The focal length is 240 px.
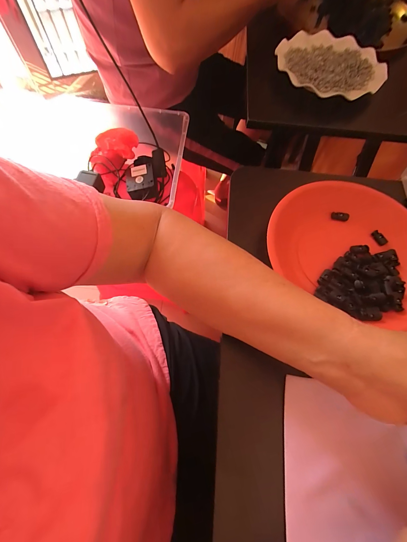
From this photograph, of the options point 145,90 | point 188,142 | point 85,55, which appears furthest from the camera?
point 85,55

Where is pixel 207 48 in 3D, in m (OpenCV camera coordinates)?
(0.009, -0.446, 0.488)

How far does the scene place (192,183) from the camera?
72.1cm

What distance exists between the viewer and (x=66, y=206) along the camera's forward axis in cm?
17.7

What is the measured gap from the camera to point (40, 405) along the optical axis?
14.8 cm

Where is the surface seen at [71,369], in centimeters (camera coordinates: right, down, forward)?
(-9.0, 6.7, 16.5)

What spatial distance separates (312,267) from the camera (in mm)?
317

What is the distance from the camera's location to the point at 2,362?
13.8 cm

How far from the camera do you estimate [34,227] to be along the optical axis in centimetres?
15.5

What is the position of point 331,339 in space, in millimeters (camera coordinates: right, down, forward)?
(92, 49, 174)

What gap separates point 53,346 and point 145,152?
64.8 centimetres

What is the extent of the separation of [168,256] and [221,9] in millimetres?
471

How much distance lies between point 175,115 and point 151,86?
0.088 meters

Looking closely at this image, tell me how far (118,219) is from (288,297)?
16.3cm

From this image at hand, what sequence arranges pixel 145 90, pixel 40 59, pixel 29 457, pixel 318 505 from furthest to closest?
pixel 40 59, pixel 145 90, pixel 318 505, pixel 29 457

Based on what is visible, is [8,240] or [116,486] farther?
[116,486]

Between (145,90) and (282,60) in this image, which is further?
(145,90)

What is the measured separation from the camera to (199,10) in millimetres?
413

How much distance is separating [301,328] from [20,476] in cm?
19.7

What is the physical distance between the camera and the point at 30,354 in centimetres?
14.8

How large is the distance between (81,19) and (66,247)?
25.60 inches

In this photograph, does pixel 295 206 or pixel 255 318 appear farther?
pixel 295 206

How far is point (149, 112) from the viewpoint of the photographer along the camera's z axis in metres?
0.618
